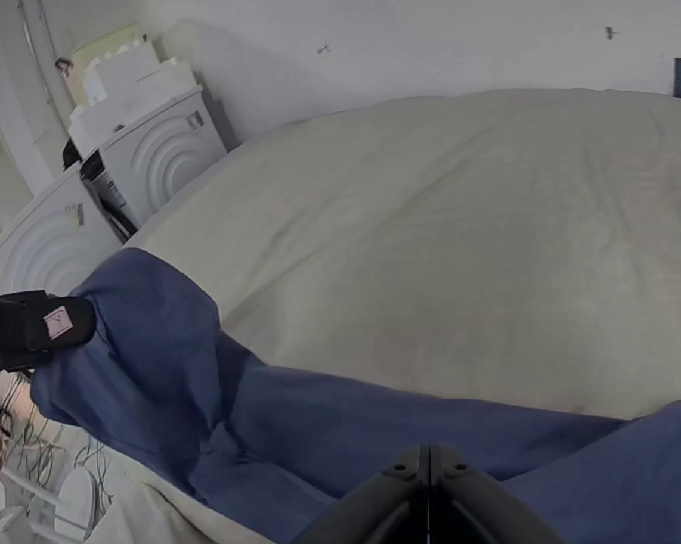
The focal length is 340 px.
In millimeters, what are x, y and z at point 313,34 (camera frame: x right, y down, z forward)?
(-157, -903, 1113)

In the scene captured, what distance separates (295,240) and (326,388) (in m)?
0.272

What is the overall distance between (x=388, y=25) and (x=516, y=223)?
1.021 m

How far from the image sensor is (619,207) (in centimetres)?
29.5

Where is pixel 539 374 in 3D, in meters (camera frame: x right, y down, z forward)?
(0.143, 0.075, 0.209)

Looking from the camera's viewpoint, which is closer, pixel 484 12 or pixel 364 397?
pixel 364 397

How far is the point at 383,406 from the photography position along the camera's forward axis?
23.2 centimetres

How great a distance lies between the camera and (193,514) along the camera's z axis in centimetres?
27.9

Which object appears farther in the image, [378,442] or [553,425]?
[378,442]

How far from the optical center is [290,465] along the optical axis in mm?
225

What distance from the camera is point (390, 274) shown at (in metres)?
0.357

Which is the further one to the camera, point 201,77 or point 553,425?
point 201,77

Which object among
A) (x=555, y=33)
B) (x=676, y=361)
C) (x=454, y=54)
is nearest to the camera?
(x=676, y=361)

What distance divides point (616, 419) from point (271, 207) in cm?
61.1

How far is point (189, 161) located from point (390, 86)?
877mm

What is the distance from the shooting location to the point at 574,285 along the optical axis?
0.821 ft

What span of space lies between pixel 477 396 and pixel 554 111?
67.1 centimetres

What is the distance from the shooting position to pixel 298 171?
74.5 centimetres

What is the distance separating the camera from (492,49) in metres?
0.867

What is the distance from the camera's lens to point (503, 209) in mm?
369

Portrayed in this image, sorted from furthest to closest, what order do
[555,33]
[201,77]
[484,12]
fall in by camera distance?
1. [201,77]
2. [484,12]
3. [555,33]

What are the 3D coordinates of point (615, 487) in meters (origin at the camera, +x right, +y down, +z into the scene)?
(0.138, 0.114, 0.110)

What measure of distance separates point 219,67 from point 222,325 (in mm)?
1485
